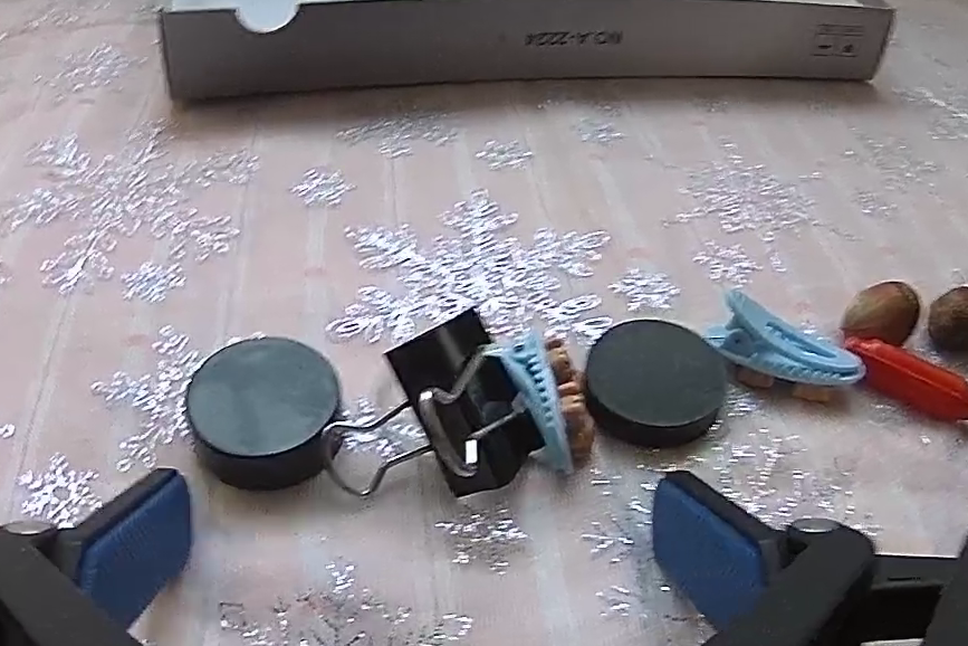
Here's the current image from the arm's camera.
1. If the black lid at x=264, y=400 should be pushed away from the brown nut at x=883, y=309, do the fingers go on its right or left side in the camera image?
right
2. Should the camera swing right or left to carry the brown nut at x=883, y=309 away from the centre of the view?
left
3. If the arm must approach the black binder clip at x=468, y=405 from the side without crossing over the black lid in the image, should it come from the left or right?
right
